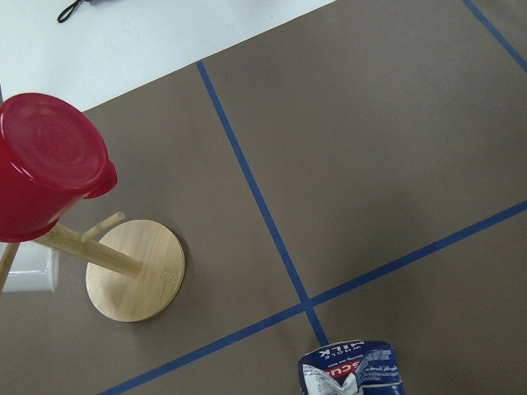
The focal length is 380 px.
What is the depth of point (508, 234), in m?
0.440
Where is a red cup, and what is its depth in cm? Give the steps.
Location: (55, 164)
Edges: (58, 99), (58, 219)
Size in pixels = 219 − 99 = 120 px
Physical size ≈ 7.5 cm
Distance = focal length × physical size / size in pixels = 380 × 7.5 / 120 = 23.8 cm
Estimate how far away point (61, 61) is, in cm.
70.6
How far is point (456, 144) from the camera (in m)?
0.486
